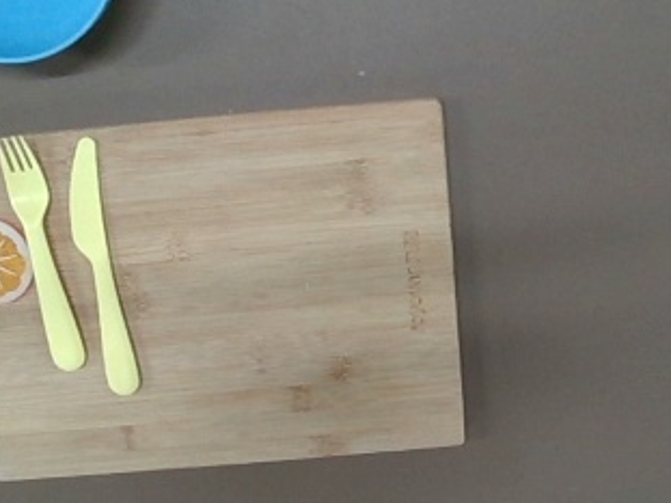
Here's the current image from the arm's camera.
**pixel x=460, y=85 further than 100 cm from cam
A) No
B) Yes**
A

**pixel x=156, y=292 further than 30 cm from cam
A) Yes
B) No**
A

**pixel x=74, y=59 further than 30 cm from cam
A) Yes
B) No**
A

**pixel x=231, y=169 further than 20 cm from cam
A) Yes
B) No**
A

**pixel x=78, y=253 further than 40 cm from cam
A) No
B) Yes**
B

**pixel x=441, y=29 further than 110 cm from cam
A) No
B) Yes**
A

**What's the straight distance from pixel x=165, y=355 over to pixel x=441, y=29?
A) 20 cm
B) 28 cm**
B

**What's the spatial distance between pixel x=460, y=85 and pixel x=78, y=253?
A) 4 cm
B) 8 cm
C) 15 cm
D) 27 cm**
D

